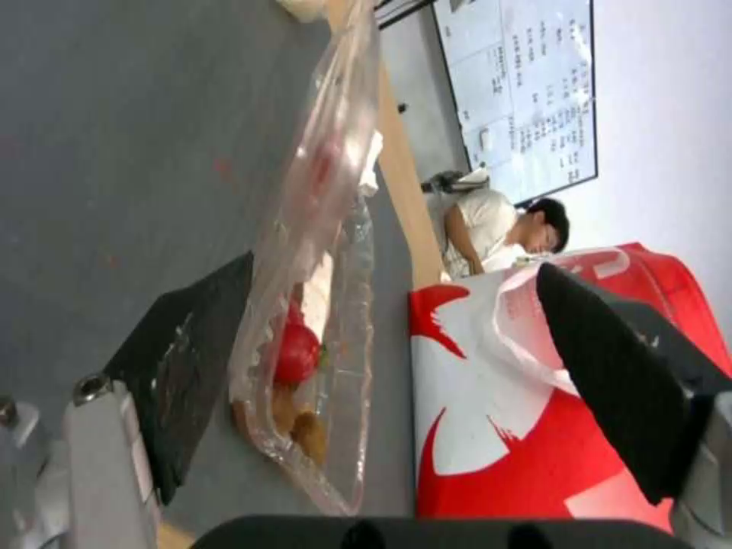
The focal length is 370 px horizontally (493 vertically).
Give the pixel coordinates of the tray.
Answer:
[306,305]

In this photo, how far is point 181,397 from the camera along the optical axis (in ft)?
0.269

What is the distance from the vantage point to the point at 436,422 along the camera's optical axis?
400 mm

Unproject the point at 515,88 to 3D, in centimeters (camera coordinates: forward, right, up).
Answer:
(288.7, 118.2, 110.3)

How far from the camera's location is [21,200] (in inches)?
4.32

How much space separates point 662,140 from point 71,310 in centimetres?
371.3

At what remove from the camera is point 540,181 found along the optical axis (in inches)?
128.31

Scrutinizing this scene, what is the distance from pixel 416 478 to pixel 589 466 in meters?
0.167

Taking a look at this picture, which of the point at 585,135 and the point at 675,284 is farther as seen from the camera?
the point at 585,135

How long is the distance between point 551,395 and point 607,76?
306.9 centimetres

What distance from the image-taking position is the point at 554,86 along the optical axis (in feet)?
9.255

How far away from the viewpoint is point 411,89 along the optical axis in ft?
10.404

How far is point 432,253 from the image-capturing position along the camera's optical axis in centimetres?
83.0

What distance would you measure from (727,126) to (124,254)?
3.881 meters

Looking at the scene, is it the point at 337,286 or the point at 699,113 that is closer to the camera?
the point at 337,286

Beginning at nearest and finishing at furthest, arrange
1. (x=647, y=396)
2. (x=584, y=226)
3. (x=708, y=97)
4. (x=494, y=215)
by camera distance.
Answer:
(x=647, y=396)
(x=494, y=215)
(x=708, y=97)
(x=584, y=226)

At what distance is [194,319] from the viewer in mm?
88

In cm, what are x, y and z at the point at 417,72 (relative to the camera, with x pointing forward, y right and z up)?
(308.6, 43.9, 128.1)
